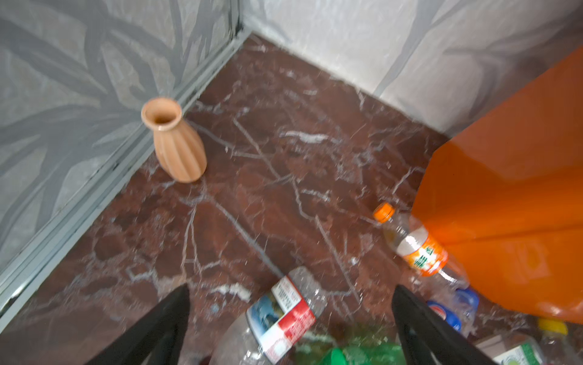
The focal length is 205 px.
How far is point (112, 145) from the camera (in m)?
0.356
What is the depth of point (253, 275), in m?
0.299
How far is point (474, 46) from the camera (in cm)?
37.7
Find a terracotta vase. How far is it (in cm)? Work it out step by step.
Location: (176, 149)
Edge pixels: (155, 97), (194, 181)
Size in the image = √((194 − 155)² + (181 − 97)²) = 93 px
Actual size ≈ 11.9 cm
Depth = focal length × actual size ÷ size in the image = 205 × 11.9 ÷ 93 = 26.2 cm
